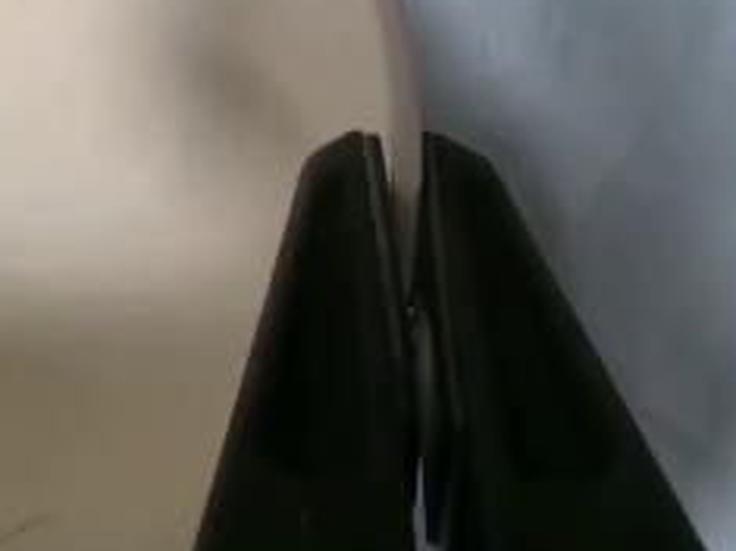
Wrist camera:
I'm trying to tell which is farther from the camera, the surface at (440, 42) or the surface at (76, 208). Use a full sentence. For the surface at (440, 42) versus the surface at (76, 208), the deeper object is the surface at (440, 42).
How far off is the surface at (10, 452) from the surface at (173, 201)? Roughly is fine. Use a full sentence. A straight line from the surface at (173, 201) to the surface at (10, 452) would be 53 millimetres long.
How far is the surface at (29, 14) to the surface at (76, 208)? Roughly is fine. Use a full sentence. The surface at (29, 14) and the surface at (76, 208) sit about 38 millimetres from each other.
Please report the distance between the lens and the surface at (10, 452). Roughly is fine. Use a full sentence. The depth of the surface at (10, 452) is 183 millimetres.
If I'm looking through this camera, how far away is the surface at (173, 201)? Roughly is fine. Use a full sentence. Measured from the camera, the surface at (173, 201) is 187 millimetres away.
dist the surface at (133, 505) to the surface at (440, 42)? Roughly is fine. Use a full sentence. The Euclidean distance from the surface at (133, 505) to the surface at (440, 42) measures 579 millimetres.
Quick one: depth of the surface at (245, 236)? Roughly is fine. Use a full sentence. Along the camera's viewing axis, the surface at (245, 236) is 179 millimetres out.
